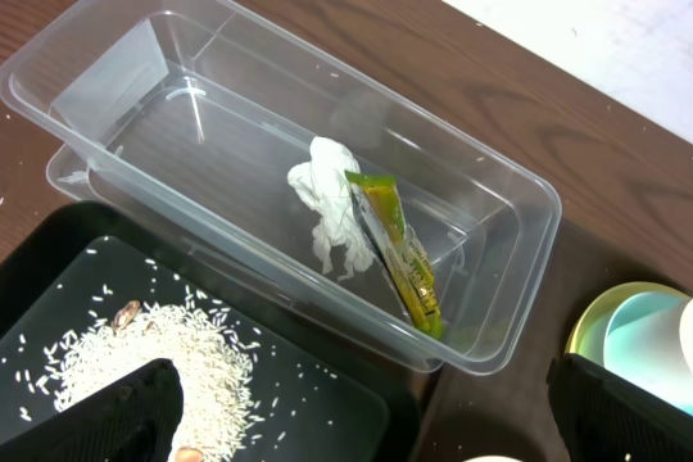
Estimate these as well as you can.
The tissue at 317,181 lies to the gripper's left.
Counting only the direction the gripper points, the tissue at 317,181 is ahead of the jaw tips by 0.221 m.
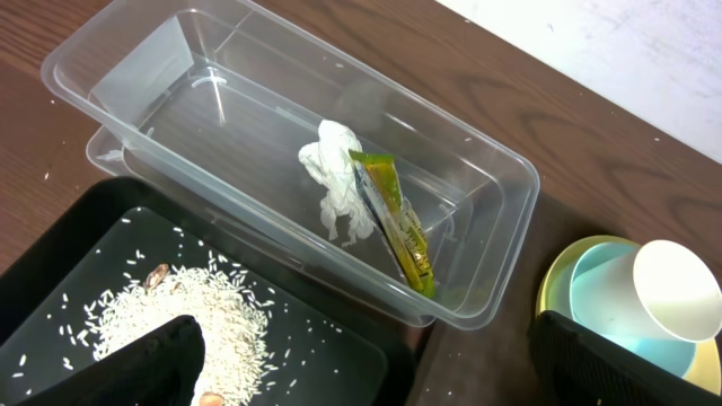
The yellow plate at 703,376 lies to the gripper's right.
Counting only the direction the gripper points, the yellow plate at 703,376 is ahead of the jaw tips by 0.162 m.
